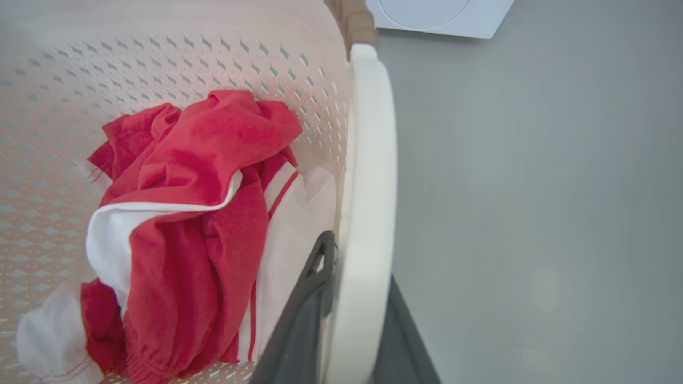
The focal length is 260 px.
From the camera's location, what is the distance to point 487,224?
31.5 centimetres

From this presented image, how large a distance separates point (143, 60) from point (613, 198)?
1.621 feet

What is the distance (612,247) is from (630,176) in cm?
9.4

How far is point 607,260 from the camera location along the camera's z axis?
0.29 m

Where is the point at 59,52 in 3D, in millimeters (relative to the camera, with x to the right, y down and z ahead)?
(-190, -108, 162)

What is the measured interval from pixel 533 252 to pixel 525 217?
43 mm

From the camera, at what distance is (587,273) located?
294 mm

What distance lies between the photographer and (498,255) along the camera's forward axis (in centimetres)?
30.9

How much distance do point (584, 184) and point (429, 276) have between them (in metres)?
0.23

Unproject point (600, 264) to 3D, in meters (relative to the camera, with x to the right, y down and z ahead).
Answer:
(0.304, 0.060, 0.294)

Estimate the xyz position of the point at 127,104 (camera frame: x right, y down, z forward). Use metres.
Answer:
(-0.166, -0.085, 0.196)

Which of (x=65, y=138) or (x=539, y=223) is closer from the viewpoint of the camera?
(x=65, y=138)

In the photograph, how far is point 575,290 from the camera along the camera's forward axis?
29.1cm

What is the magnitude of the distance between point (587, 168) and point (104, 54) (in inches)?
19.36

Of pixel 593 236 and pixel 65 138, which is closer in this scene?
pixel 65 138

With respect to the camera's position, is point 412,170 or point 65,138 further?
point 412,170

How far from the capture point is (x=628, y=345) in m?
0.27

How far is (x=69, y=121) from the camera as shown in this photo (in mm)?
191

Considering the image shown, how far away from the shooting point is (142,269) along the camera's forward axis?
109mm

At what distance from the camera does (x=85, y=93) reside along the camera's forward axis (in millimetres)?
185

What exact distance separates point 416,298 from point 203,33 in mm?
306
